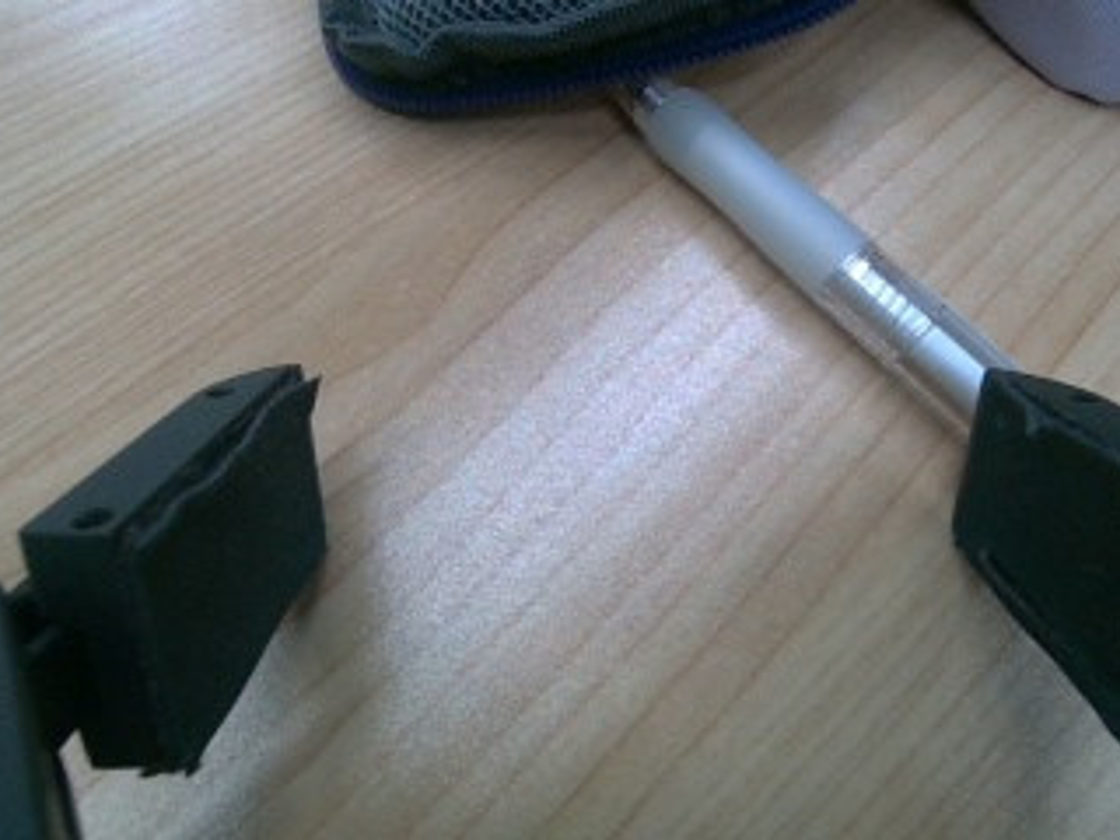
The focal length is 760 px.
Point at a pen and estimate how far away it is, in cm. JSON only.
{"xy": [897, 320], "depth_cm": 10.4}
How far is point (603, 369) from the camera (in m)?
0.110
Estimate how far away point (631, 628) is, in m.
0.095
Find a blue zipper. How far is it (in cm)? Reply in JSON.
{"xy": [631, 68], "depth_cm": 11.5}
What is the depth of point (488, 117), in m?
0.130
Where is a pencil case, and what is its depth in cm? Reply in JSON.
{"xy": [435, 57], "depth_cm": 11.5}
